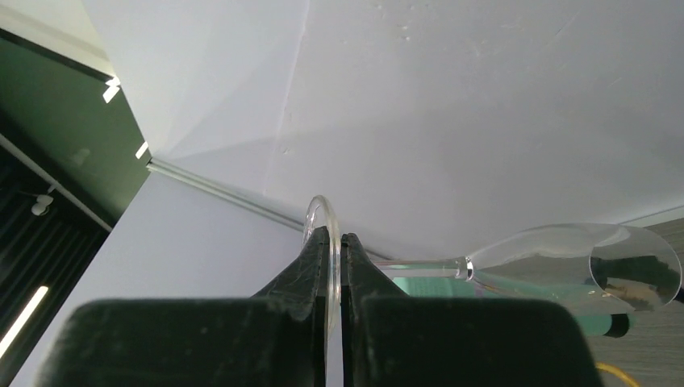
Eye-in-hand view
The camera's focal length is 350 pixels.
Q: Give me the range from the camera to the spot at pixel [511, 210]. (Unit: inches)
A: approx. 25.7in
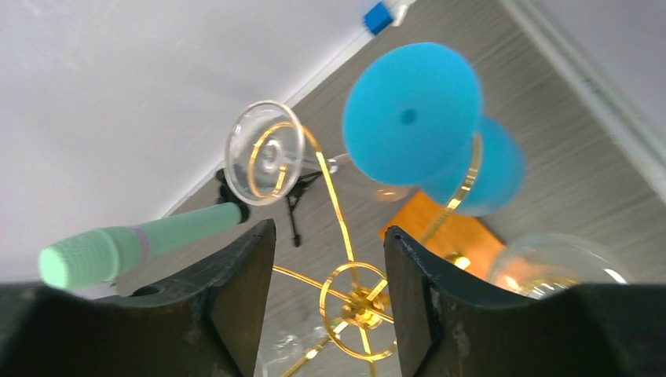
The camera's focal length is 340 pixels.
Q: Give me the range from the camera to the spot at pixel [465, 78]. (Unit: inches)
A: approx. 6.4in
